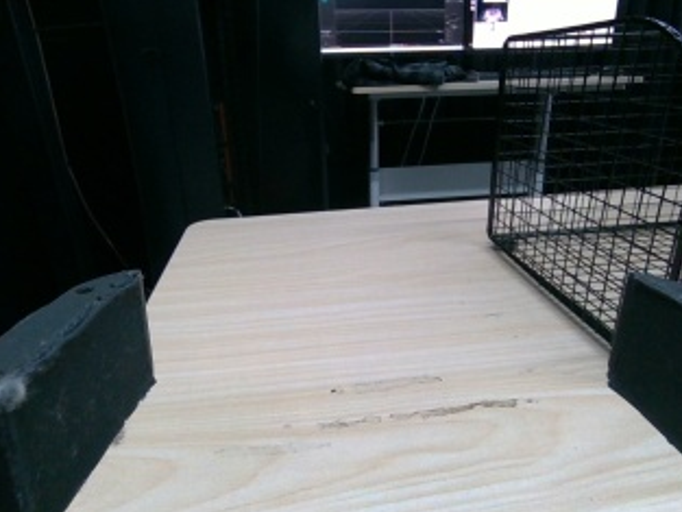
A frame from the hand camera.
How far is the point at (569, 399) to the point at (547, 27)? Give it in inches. 78.8
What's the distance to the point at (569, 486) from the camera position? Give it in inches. 7.0
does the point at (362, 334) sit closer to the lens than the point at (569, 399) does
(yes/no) No.
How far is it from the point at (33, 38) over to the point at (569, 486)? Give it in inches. 55.4
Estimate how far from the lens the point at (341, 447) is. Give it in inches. 7.9
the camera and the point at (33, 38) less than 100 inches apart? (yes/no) Yes.
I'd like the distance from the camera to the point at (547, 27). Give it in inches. 72.2
